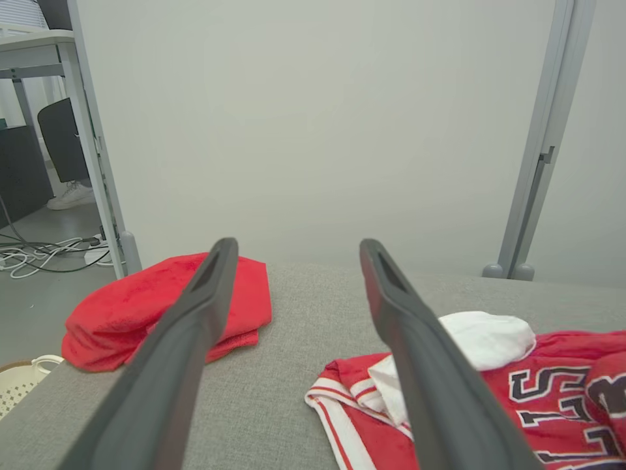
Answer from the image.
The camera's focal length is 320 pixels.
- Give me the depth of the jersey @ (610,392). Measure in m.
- The range from the camera to the jersey @ (610,392) is 0.213 m.
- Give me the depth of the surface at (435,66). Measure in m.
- The range from the camera to the surface at (435,66) is 0.588 m.
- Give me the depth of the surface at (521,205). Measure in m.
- The range from the camera to the surface at (521,205) is 0.660 m.
